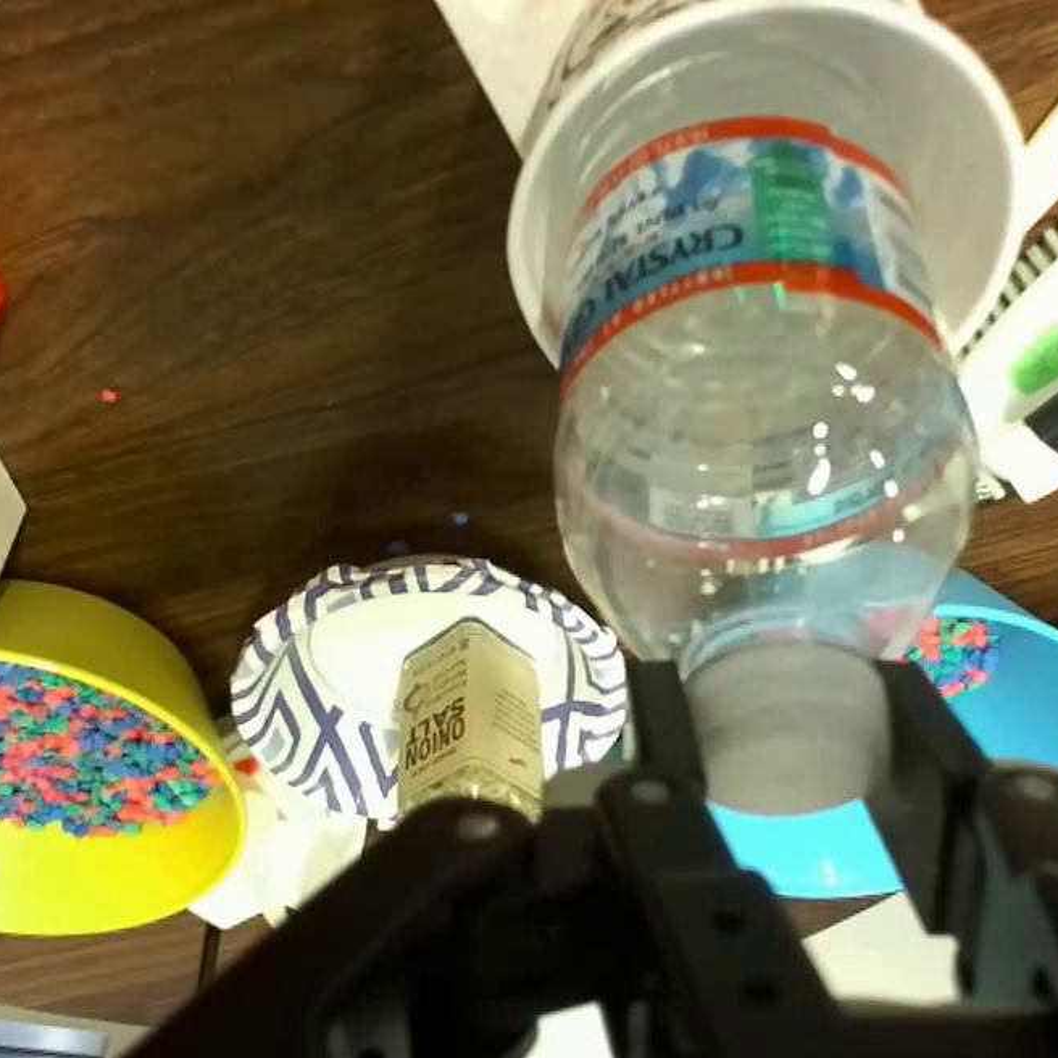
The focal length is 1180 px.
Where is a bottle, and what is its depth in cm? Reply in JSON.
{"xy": [763, 454], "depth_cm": 16.0}
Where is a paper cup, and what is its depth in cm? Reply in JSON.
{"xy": [942, 131], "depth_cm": 19.5}
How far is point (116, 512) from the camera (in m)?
0.433
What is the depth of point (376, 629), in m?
0.459
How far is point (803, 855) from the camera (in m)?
0.514
